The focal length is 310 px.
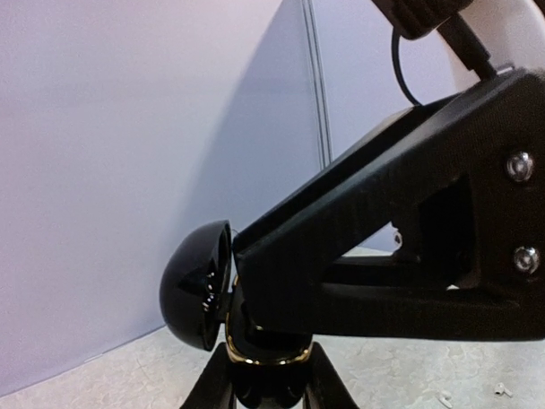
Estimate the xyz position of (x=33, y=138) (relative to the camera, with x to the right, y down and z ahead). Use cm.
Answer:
(-41.3, -11.2, 40.8)

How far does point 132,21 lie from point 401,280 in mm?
657

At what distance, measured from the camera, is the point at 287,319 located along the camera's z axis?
0.06m

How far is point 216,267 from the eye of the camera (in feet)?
0.28

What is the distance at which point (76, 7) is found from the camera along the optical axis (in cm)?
41.2

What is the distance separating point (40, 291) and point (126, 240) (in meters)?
0.20

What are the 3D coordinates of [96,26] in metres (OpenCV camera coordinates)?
(-0.339, -0.342, 0.451)

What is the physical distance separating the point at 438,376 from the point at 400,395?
0.07m

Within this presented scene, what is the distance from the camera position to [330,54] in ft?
2.85

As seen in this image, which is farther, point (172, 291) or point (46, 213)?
point (46, 213)

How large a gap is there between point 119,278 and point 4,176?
0.30m

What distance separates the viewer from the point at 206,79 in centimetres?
64.7

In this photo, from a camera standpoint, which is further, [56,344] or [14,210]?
[56,344]

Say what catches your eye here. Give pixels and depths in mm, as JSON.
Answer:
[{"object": "black charging case", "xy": [262, 369], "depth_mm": 63}]

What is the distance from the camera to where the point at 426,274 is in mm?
83

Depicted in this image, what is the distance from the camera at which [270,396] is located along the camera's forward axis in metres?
0.07

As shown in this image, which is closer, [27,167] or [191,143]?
[27,167]

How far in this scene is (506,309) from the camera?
0.05 metres
